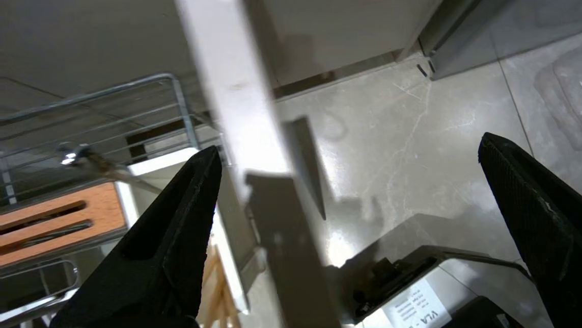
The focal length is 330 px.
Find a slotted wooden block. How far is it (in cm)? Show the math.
Pixel: (91, 204)
Opposite edges: (49, 200), (64, 246)
Size in pixels = sqrt((64 - 49)^2 + (246 - 200)^2) = 48 px
Physical size: about 4.7 cm
Distance = focal length * physical size / size in pixels = 330 * 4.7 / 48 = 32.3 cm
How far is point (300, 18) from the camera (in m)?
0.51
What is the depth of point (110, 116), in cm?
58.5
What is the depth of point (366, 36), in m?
0.66
